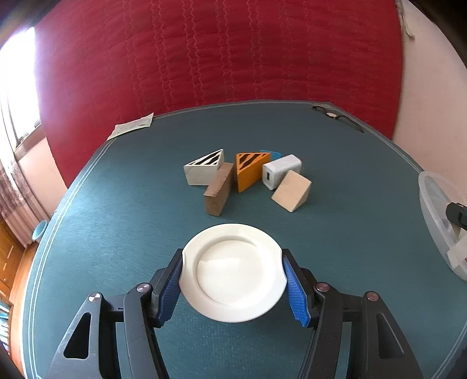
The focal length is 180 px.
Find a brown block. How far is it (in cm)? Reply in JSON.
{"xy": [220, 192], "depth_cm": 17.8}
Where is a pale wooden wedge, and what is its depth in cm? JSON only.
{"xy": [292, 191], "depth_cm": 18.7}
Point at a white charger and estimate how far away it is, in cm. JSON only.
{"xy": [280, 170], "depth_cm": 19.2}
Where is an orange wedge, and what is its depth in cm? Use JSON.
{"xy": [249, 170], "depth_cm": 20.1}
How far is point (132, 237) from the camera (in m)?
0.17
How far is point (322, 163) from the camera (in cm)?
24.8
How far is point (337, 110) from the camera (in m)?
0.47
